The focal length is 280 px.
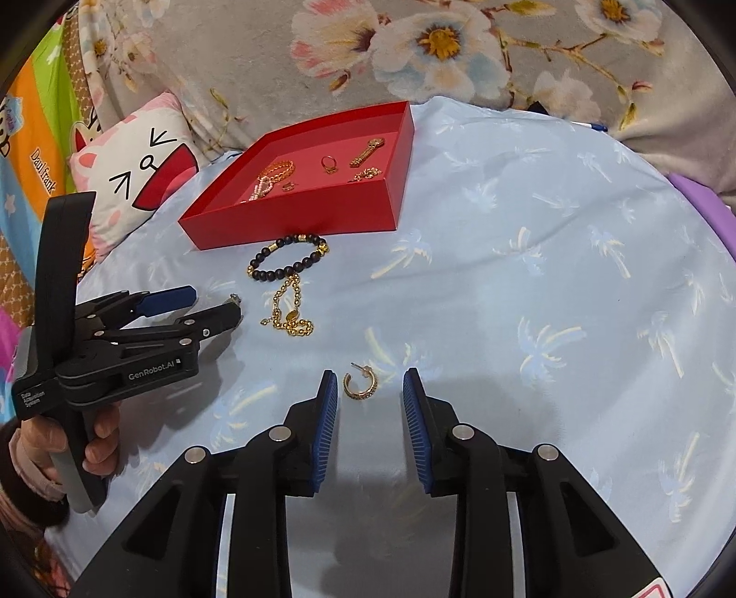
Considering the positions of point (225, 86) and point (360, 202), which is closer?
point (360, 202)

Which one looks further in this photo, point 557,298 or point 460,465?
point 557,298

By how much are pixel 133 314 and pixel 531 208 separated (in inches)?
13.84

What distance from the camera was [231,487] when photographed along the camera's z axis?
0.197 ft

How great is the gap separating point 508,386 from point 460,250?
0.352 feet

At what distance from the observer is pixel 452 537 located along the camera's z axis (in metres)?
0.09

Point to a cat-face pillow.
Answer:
[138, 180]

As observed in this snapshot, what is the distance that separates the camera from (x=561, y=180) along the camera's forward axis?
231 mm

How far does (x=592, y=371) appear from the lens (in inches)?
4.60

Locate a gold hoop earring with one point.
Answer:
(360,385)

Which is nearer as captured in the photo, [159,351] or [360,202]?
[159,351]

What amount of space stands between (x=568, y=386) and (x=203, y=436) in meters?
0.21

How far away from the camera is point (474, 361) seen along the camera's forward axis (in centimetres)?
14.1

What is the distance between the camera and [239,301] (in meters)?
0.21

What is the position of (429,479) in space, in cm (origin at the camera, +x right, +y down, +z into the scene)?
(1.6, 4.6, 6.7)

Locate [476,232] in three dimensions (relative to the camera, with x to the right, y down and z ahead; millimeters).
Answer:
(84, -61, 208)

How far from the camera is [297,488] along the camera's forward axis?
6.3 centimetres

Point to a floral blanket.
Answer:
(414, 51)

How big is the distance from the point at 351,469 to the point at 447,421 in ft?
0.20

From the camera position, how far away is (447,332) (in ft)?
0.51
